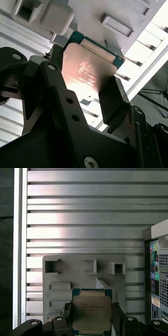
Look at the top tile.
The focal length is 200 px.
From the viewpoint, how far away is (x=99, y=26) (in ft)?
1.136

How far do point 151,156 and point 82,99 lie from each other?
86mm

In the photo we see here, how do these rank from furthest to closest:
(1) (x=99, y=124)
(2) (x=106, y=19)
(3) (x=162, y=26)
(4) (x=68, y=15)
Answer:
(1) (x=99, y=124) > (3) (x=162, y=26) > (2) (x=106, y=19) > (4) (x=68, y=15)

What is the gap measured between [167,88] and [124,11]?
4.098 feet

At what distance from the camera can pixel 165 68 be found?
1.359 metres

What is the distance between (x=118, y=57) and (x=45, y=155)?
98mm

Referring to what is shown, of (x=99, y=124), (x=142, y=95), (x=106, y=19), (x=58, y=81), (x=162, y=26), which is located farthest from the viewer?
(x=142, y=95)

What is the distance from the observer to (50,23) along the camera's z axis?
0.666ft

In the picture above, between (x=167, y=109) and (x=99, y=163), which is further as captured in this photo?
(x=167, y=109)

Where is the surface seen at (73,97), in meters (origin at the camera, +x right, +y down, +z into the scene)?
(-0.005, 0.006, 0.089)

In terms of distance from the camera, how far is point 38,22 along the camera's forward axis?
13.33 inches

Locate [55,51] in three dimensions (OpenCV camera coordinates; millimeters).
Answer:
(-20, -22, 133)

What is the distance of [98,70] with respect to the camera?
14.7 centimetres

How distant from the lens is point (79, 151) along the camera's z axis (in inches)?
2.53

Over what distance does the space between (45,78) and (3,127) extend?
44.4 cm

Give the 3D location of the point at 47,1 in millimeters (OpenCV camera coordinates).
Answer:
(-60, -138, 320)

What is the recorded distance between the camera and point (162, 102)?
4.603 ft

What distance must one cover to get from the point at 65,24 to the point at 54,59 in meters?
0.092

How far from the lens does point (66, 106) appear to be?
8.0cm

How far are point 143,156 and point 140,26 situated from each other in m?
0.307

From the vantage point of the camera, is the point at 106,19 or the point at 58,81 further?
the point at 106,19

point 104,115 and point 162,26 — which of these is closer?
point 104,115

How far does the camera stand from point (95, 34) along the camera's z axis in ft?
1.159
